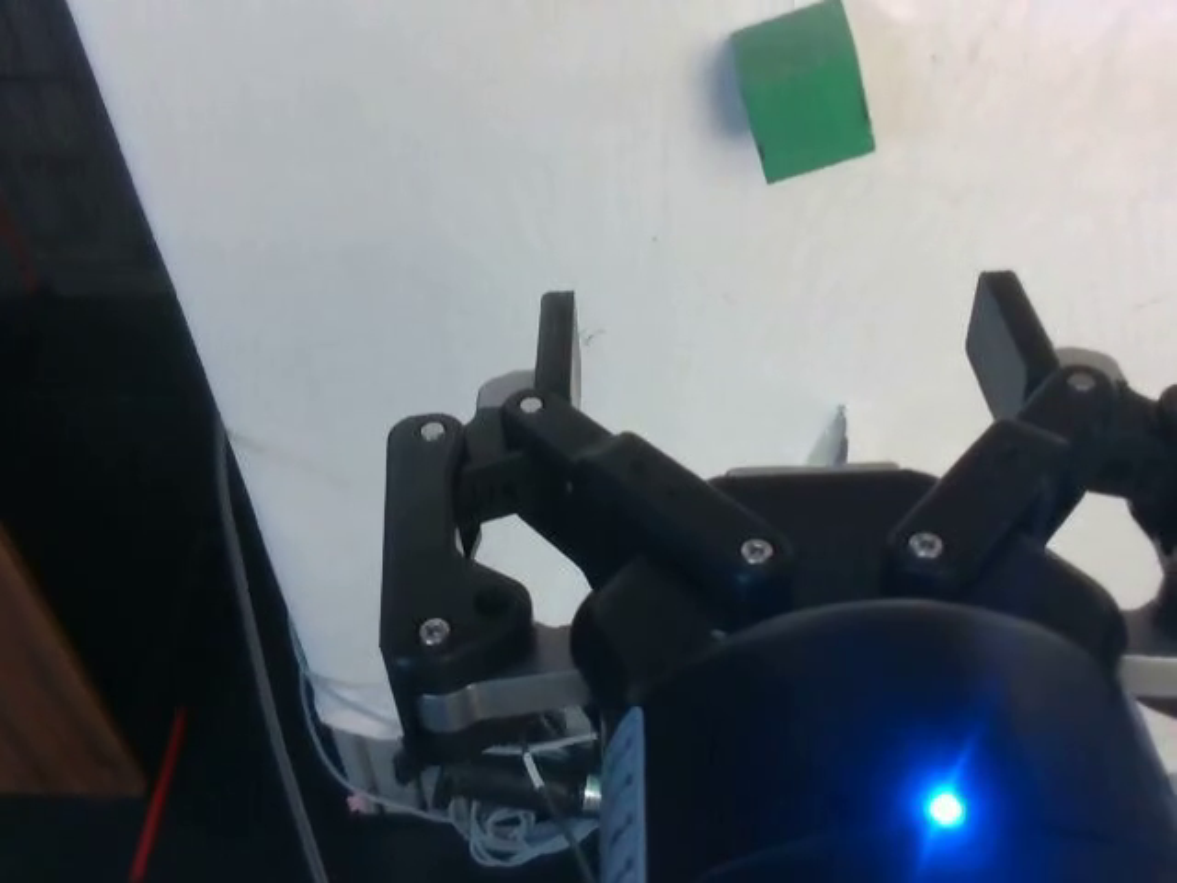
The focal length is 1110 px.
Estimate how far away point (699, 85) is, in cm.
52.0
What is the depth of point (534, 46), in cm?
50.7
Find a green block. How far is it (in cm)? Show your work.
Location: (799, 72)
Endpoints: (744, 106), (859, 73)
Size in pixels = √((859 - 744)² + (106 - 73)²) = 120 px
Physical size ≈ 4.8 cm
Depth = focal length · physical size / size in pixels = 1110 · 4.8 / 120 = 44.4 cm
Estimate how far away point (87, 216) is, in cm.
151.1
